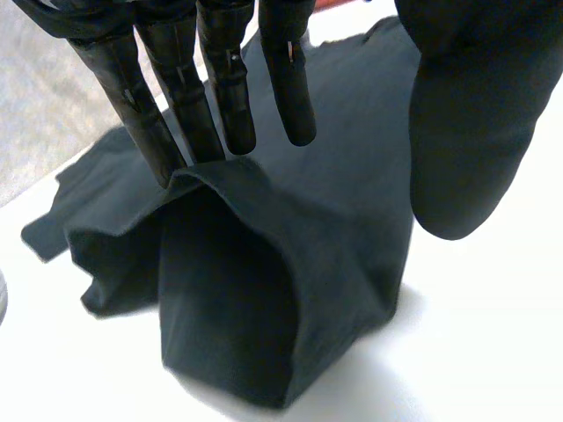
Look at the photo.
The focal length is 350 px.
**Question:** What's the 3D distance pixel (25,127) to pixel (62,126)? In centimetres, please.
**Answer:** 6.0 centimetres.

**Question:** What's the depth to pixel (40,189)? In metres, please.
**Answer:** 0.609 metres.

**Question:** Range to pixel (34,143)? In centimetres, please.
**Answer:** 64.5 centimetres.

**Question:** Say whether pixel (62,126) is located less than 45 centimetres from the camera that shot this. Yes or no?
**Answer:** No.

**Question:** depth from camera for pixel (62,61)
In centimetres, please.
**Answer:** 64.9 centimetres.

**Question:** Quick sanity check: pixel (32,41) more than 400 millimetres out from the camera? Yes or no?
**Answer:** Yes.

